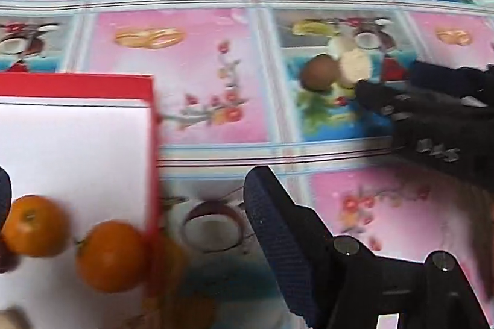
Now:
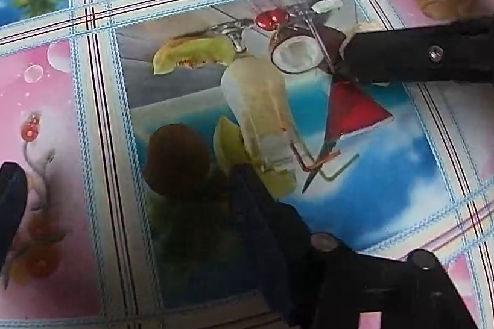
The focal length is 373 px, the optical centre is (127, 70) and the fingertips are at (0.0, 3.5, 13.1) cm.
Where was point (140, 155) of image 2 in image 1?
[289, 69]
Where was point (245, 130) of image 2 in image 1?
[341, 67]
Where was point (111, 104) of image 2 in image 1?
[271, 43]
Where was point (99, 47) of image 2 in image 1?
[263, 15]
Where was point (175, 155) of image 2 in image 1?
[319, 70]
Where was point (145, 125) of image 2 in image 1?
[289, 56]
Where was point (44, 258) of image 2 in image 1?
[235, 111]
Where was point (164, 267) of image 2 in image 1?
[303, 121]
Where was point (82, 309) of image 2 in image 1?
[257, 139]
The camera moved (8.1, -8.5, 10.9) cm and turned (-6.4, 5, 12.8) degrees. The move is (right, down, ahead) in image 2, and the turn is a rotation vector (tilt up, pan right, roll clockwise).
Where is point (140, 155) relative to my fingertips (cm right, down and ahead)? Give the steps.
Same point in image 1: (289, 69)
Lens distortion: large, but it mostly cancels out here
With the camera's turn undone = (289, 69) rotated by (6.4, -5, -12.8) degrees = (245, -3)
Shift in y = -3 - 155 = -158 px
Pixels from centre = -3 - 70 = -73 px
Depth = (focal length * move down - pixels from centre * move ahead) / shift = (373 * (-8.5) - (-73) * 10.9) / (-158) = (-3170.5 - (-795.7)) / (-158) = -2374.8 / (-158) = 15.0 cm
Right of the camera = (x - centre x) * depth / focal length = (140 - 127) * 15.0 / 373 = 0.5 cm
Down from the camera = (y - centre y) * depth / focal length = (155 - 70) * 15.0 / 373 = 3.4 cm
From the fingertips = (right, down, depth) - fingertips = (0.5, 3.4, 15.0) - (0.0, 3.5, 13.1) = (0.5, -0.1, 1.9) cm
Between the fingers? no
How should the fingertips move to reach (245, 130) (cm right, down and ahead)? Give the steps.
Same point in image 1: (341, 67)
Lens distortion: too large to triangulate
Depth ~ 13.9 cm
Right of the camera ~ 4.6 cm
Down from the camera ~ 2.3 cm
From the fingertips = (right, down, depth) - fingertips = (4.6, 2.3, 13.9) - (0.0, 3.5, 13.1) = (4.6, -1.2, 0.8) cm
Between the fingers? maybe
